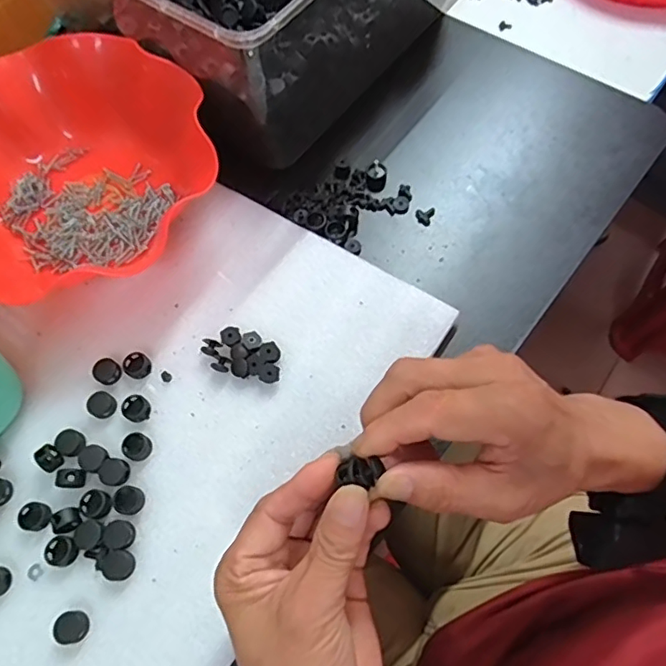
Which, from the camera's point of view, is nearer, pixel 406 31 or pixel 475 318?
pixel 475 318

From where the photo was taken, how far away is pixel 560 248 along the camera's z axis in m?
0.410

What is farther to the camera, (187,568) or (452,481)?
(187,568)

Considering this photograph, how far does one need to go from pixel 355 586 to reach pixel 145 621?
0.424 ft

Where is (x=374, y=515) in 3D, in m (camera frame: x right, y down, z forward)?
(0.021, 0.091, 0.270)

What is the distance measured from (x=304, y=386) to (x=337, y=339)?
0.132ft

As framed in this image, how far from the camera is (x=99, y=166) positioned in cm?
46.4

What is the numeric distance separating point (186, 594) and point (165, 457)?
0.276 ft

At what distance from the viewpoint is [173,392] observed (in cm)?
37.6

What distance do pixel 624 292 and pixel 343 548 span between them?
136.5 centimetres

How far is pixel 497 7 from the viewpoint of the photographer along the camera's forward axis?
0.690 m

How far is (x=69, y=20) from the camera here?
0.503 meters

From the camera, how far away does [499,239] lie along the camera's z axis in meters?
0.418

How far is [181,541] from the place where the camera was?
336mm

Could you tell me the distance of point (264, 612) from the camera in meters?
0.252

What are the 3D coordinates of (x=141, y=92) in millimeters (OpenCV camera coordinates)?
(-149, -187, 428)

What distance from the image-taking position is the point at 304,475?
0.261 meters

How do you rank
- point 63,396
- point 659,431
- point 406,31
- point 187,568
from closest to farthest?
point 659,431
point 187,568
point 63,396
point 406,31

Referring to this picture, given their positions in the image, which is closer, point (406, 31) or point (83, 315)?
point (83, 315)

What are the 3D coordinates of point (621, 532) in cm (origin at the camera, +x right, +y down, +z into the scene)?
(16.5, 11.4, 31.0)

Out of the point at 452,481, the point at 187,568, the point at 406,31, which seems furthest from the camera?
the point at 406,31

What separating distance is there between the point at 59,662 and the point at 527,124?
508 millimetres

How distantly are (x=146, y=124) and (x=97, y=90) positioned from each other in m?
0.052
